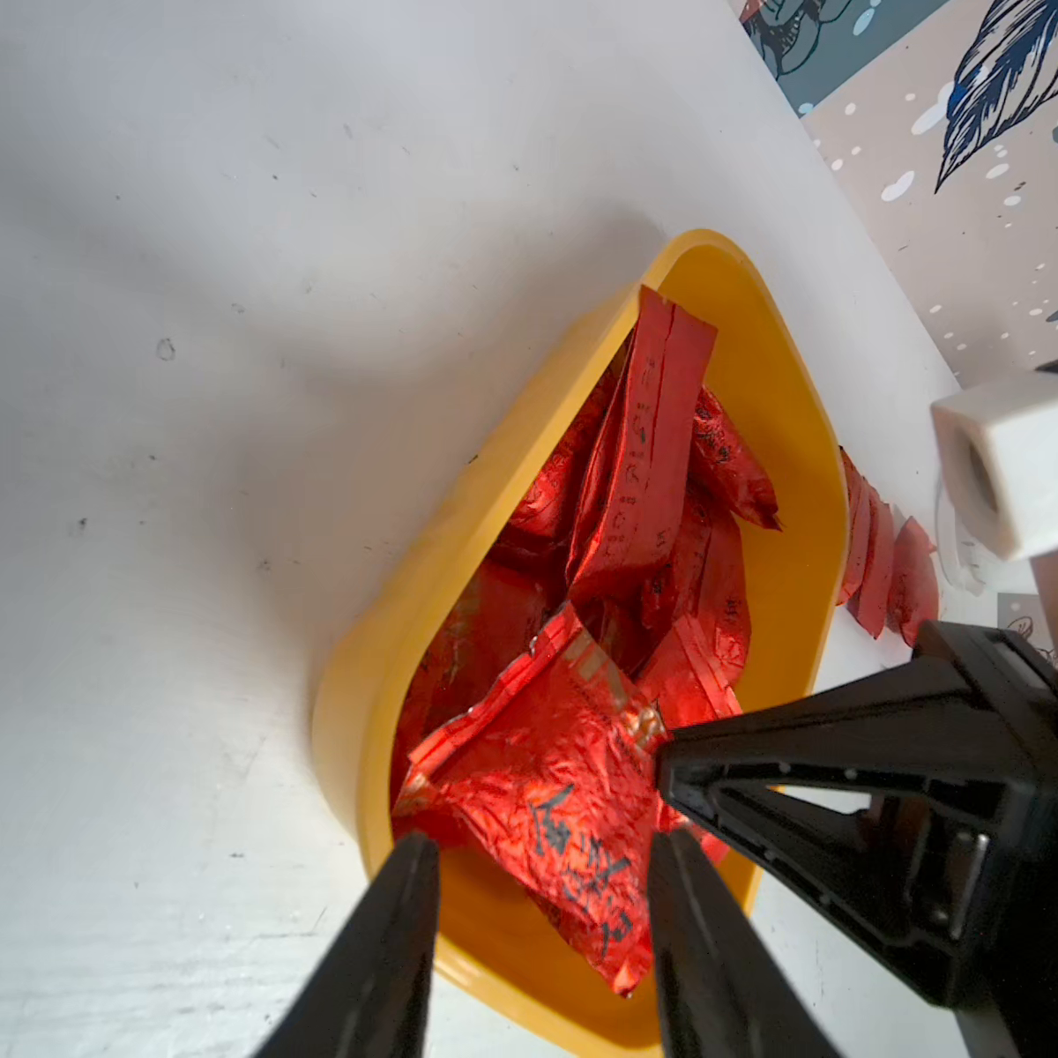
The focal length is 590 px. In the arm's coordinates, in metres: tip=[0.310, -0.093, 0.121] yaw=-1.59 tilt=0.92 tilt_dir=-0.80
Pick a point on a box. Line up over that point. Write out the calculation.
Box: at (784, 384)
Spot straight below the gripper: (299, 740)
Gap right in the picture: about 0.186 m
Gap up in the picture: about 0.129 m
Picture right, in the arm's axes = (cos(yaw), sin(yaw)) = (cos(-1.59), sin(-1.59)) = (-0.019, -1.000)
Picture up, in the arm's axes = (-sin(yaw), cos(yaw)) = (1.000, -0.019)
Move = gap right * picture right + gap up * picture up = 0.186 * (-0.019, -1.000) + 0.129 * (1.000, -0.019) = (0.125, -0.188) m
New position = tip + move = (0.310, -0.093) + (0.125, -0.188) = (0.435, -0.281) m
Length of the move = sqrt(0.125^2 + (-0.188)^2) = 0.226 m
Already lined up (within 0.02 m)? 0.226 >= 0.02, so no
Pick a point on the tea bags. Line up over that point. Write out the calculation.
Tea bags: at (538, 796)
Spot straight below the gripper: (299, 740)
Gap right in the picture: about 0.033 m
Gap up in the picture: about -0.006 m
Picture right, in the arm's axes = (cos(yaw), sin(yaw)) = (cos(-1.59), sin(-1.59)) = (-0.019, -1.000)
Picture up, in the arm's axes = (-sin(yaw), cos(yaw)) = (1.000, -0.019)
Move = gap right * picture right + gap up * picture up = 0.033 * (-0.019, -1.000) + (-0.006) * (1.000, -0.019) = (-0.007, -0.033) m
New position = tip + move = (0.310, -0.093) + (-0.007, -0.033) = (0.303, -0.126) m
Length of the move = sqrt((-0.007)^2 + (-0.033)^2) = 0.034 m
Already lined up (within 0.02 m)? 0.034 >= 0.02, so no
